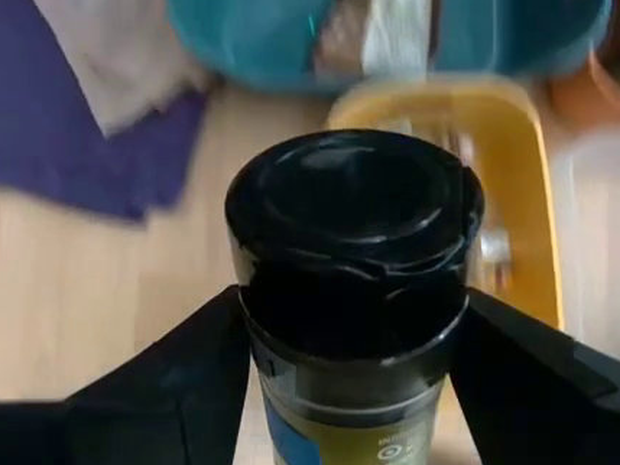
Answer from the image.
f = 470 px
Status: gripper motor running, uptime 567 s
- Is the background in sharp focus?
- No, it is blurry.
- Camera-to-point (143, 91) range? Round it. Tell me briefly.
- Point (143, 91) sits 11 in from the camera.
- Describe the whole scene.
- A black-capped container with a blue and yellowish label is held between two dark gripper fingers in the foreground. Behind it, on a pale wood surface, are a teal tray and a yellow tray with some items in them. Purple and greyish cloths lie at the upper left.
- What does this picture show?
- A gripper holds a container with a black cap above a light wooden surface with trays and cloths on it.
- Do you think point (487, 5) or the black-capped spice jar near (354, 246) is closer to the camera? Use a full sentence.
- The nearer to the camera, of point (487, 5) and the black-capped spice jar near (354, 246), is the black-capped spice jar near (354, 246).
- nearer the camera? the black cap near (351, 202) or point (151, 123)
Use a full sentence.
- Between the black cap near (351, 202) and point (151, 123), the one more in the foreground is the black cap near (351, 202).
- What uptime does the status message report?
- 567 s
